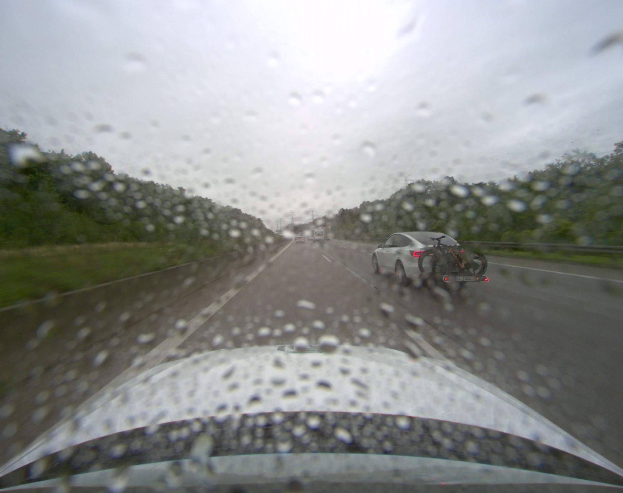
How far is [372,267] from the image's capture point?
13.4 meters

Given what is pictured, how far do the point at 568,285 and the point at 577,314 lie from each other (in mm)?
3620

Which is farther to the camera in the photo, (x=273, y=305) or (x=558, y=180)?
(x=558, y=180)

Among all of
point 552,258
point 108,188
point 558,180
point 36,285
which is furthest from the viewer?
point 108,188

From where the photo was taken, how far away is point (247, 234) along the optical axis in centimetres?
2081

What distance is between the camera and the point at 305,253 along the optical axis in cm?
2454

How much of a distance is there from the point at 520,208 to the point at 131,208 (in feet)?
258

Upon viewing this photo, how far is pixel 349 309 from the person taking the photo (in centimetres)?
606

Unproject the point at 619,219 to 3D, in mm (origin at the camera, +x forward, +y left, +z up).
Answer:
(17054, -17000, 1497)

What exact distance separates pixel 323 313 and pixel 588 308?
5.10m

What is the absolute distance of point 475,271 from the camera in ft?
20.6

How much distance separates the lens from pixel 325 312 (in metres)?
5.86

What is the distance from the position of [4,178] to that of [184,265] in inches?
2014

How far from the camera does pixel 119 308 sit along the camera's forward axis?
4.95m

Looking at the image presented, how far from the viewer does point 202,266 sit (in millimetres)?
9190

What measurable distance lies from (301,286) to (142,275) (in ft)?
14.5

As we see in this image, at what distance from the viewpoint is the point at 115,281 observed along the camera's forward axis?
4.93 metres

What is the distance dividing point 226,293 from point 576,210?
30.2m

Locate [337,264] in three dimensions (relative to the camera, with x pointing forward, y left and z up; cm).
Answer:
(1545, -133, -91)

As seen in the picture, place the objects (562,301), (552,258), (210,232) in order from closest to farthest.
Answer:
(562,301), (210,232), (552,258)

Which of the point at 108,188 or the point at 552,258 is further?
the point at 108,188

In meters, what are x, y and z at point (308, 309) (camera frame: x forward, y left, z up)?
(5.99, 0.09, -1.26)

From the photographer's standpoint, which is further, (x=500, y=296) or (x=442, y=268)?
(x=442, y=268)
